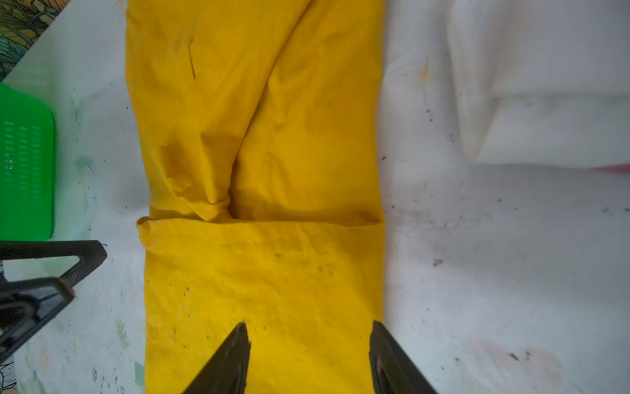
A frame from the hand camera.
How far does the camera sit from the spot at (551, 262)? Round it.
About 4 inches from the camera.
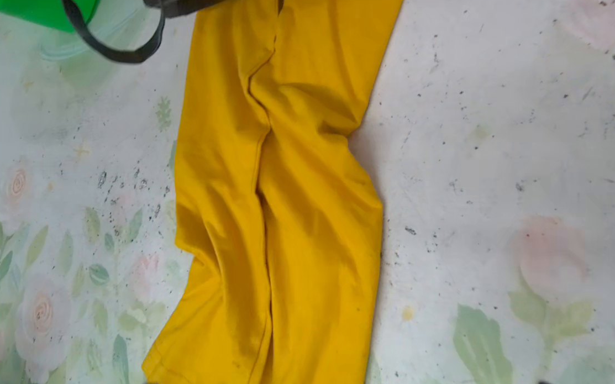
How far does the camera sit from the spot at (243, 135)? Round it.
About 12 inches from the camera.
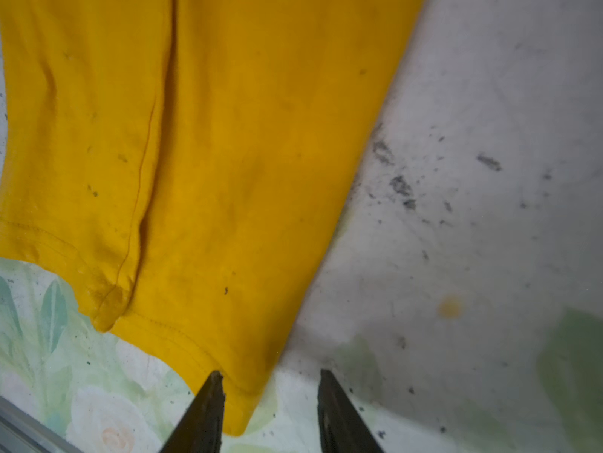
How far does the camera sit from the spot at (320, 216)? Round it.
About 4 inches from the camera.
